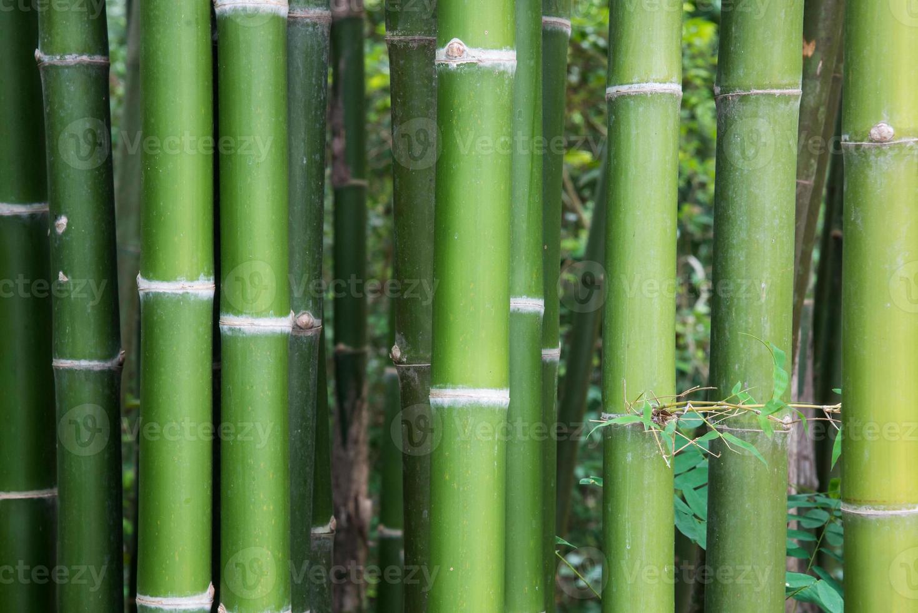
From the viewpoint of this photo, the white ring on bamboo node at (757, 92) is 1.4m away.
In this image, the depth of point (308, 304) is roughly 1.5m.
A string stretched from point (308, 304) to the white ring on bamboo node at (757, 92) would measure 0.5m.
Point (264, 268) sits 1.4m from the camera.
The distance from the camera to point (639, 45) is 1.3m.
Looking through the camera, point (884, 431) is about 1.3m away.
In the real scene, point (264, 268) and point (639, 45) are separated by 0.4m, point to point.
